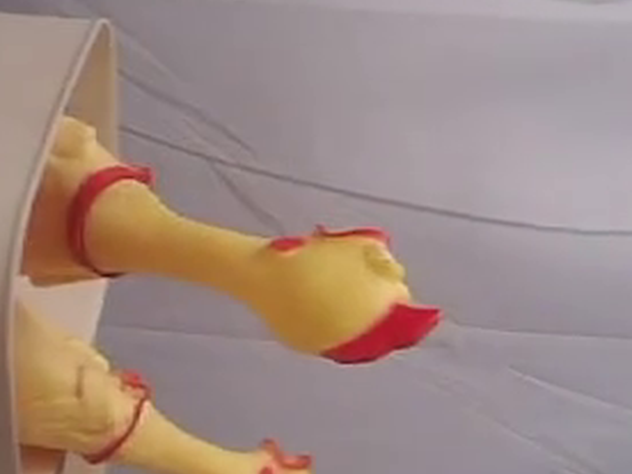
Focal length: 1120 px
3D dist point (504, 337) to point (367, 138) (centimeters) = 19.4
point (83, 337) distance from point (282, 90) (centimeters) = 25.4
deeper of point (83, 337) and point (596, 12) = point (596, 12)
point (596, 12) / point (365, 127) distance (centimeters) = 17.9
